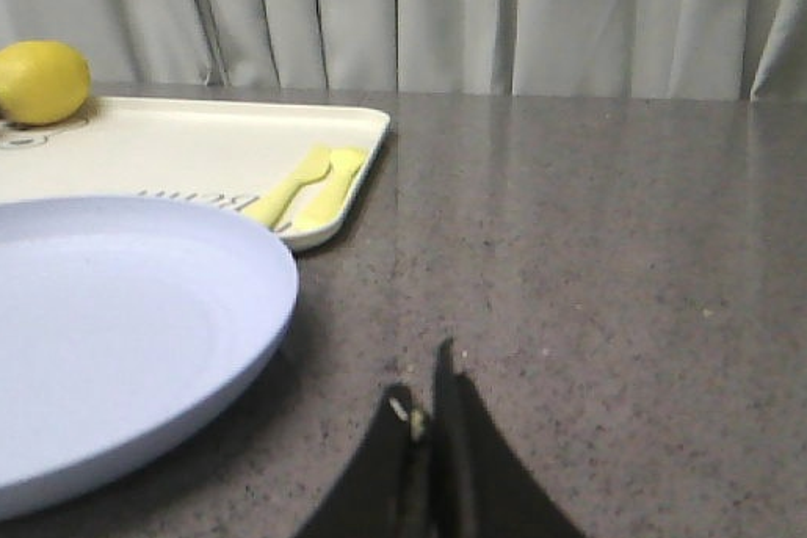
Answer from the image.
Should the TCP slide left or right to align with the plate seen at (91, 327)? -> left
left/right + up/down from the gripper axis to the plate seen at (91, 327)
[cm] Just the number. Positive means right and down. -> -14.6, 8.8
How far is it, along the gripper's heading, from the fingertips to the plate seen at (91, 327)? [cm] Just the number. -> 20.4
